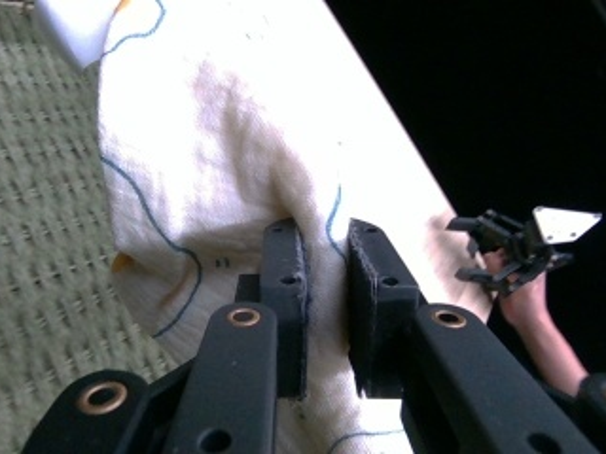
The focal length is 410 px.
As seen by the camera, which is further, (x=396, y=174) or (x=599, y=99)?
(x=599, y=99)

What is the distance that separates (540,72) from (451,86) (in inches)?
10.09

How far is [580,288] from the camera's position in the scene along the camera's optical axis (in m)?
1.432

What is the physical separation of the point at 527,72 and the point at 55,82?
1.377 meters

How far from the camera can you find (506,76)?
4.315ft

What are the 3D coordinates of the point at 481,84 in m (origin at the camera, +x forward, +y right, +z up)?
(1.356, 0.578, 0.464)

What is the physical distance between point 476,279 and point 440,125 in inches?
39.80

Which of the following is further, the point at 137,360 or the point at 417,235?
the point at 417,235

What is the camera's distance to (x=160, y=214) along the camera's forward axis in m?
0.106

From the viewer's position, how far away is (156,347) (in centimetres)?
24.8

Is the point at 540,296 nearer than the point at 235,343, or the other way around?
the point at 235,343

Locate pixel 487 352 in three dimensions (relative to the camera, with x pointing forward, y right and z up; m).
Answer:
(0.063, 0.028, -0.019)

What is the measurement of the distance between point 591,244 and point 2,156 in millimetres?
1593

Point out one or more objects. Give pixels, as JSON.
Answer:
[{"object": "cloth", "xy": [233, 171]}]

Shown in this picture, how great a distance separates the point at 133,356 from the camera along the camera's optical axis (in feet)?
0.776

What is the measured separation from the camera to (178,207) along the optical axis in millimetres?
107

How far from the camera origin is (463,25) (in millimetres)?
1327

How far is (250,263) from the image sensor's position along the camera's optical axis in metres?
0.115
